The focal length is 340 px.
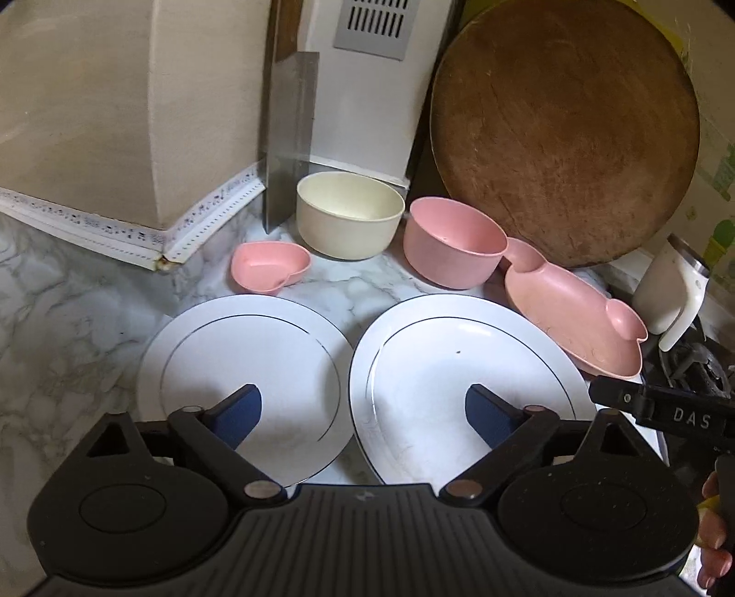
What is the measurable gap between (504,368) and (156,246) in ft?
0.989

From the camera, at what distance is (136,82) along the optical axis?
14.0cm

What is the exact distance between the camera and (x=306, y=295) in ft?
1.020

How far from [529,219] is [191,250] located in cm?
38.5

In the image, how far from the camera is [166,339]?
231mm

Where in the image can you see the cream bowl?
(348, 212)

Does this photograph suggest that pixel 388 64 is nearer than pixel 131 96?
No

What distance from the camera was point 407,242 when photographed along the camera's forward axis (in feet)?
1.153

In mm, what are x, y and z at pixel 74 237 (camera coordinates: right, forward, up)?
(-257, 221, 61)

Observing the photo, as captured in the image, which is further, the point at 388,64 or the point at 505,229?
the point at 505,229

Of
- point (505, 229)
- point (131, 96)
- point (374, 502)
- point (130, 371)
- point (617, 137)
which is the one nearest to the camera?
point (374, 502)

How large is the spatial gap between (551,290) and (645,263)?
0.335 m

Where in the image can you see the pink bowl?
(452, 240)

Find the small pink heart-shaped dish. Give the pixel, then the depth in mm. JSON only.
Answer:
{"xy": [269, 266], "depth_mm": 320}

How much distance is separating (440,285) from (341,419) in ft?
0.634

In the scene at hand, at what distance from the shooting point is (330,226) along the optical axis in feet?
1.044

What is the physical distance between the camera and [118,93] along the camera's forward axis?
145 millimetres

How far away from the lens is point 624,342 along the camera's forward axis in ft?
1.099

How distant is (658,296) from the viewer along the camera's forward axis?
0.353 metres

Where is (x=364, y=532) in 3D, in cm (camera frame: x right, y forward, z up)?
(0.0, 4.8, -3.8)
